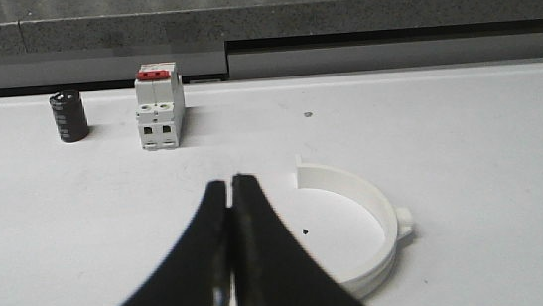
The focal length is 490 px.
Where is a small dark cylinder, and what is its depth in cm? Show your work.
Position in the image: (69, 118)
Endpoints: (62, 92), (77, 140)
Span in the image = √((77 − 62)² + (140 − 92)²) = 50 px
True span ≈ 5.2 cm
Distance from the camera = focal length × true span ÷ span in the image = 490 × 5.2 ÷ 50 = 51.0 cm
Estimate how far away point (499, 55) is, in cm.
57.4
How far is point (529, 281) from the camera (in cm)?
30.4
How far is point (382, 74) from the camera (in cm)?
57.1
